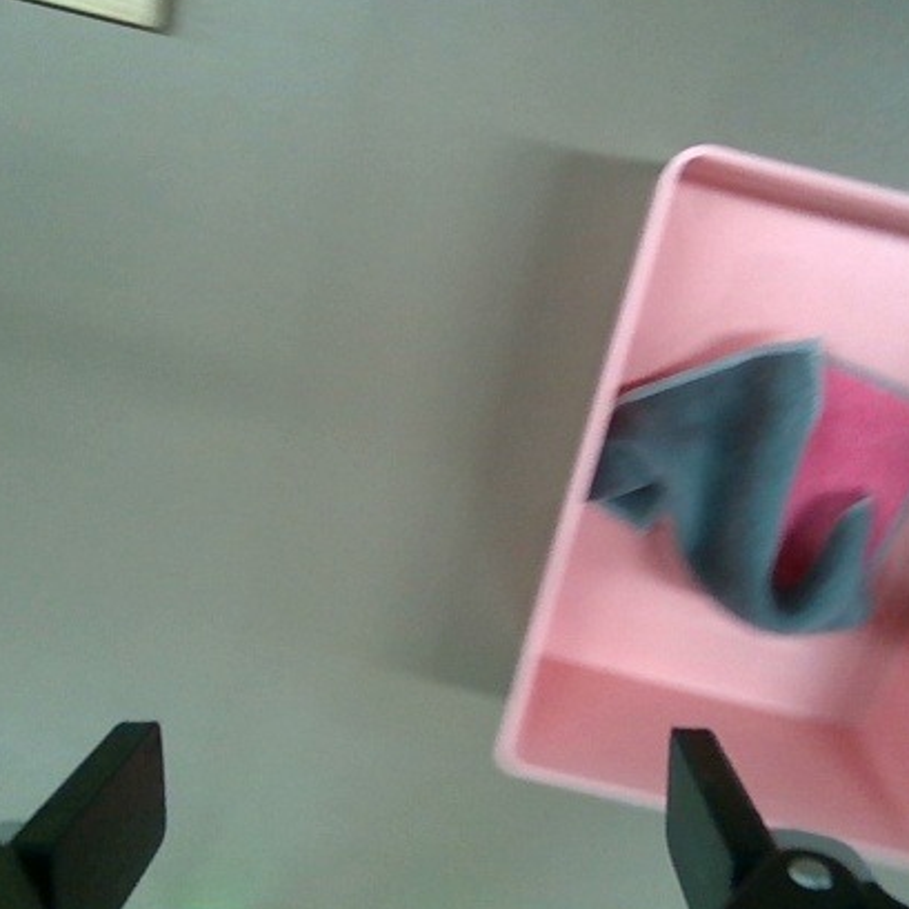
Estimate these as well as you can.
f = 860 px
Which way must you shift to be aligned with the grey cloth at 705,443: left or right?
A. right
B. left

A. right

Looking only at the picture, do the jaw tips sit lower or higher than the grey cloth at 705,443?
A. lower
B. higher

A. lower

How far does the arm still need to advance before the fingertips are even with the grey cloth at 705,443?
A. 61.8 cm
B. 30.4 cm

B. 30.4 cm

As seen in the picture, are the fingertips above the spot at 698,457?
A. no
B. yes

A. no

